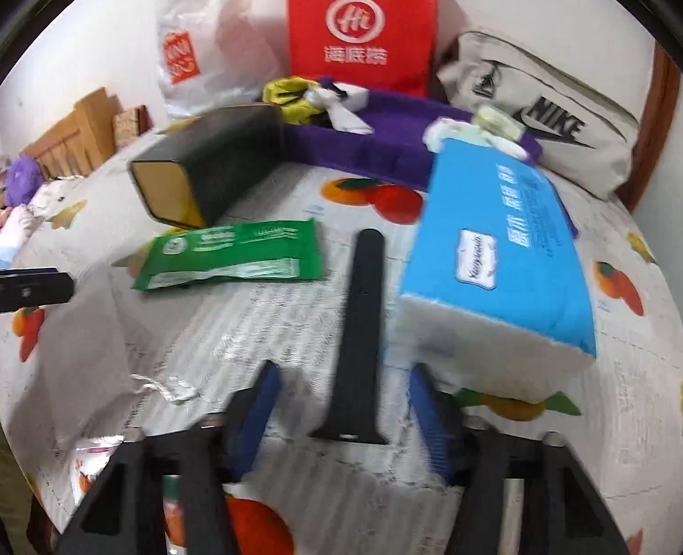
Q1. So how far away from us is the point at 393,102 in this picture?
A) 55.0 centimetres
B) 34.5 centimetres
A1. B

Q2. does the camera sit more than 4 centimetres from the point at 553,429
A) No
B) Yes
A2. B

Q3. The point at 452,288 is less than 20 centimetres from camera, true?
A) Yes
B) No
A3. A

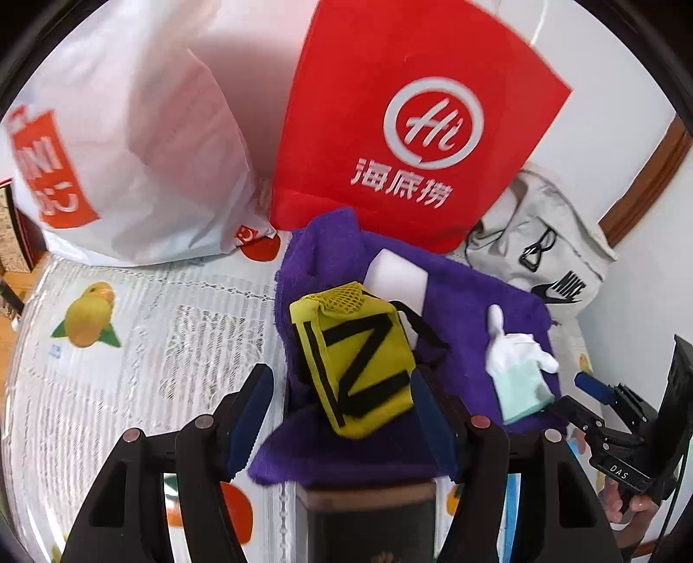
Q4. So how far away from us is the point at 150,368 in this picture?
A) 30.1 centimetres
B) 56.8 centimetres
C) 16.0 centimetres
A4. C

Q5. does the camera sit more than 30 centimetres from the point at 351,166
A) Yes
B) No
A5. B

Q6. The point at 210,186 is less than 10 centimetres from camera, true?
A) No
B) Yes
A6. A

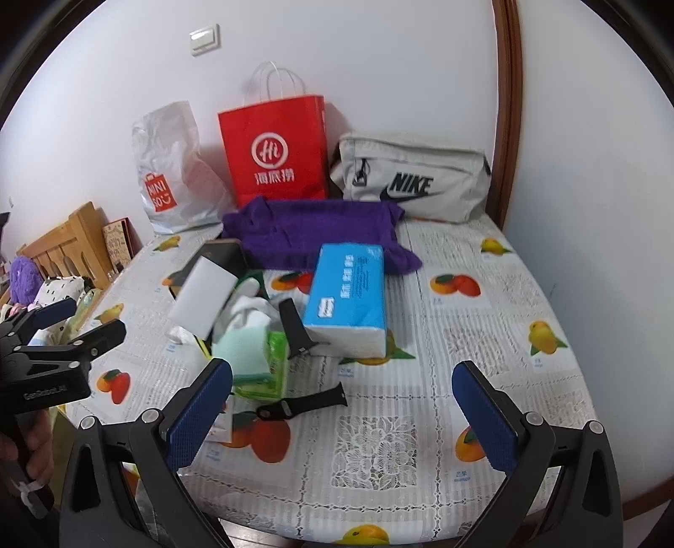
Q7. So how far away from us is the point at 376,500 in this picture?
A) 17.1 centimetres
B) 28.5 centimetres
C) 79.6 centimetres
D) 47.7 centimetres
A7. A

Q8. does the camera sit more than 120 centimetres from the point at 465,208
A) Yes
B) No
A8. B

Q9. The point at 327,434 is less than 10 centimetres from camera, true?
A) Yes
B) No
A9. B

